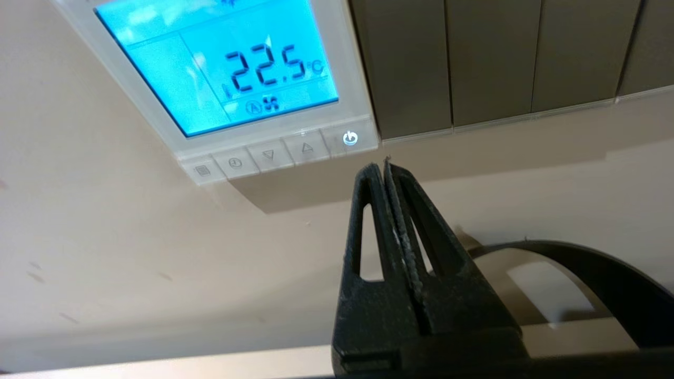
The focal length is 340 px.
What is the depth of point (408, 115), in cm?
12.8
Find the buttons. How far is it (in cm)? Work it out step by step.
Location: (273, 154)
Edge pixels: (253, 159), (288, 151)
Span in pixels = √((288 - 253)² + (159 - 151)²) = 36 px
True span ≈ 1.5 cm
Depth = focal length × true span / span in pixels = 340 × 1.5 / 36 = 14.2 cm
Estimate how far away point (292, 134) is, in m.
0.133
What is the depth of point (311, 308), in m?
0.272
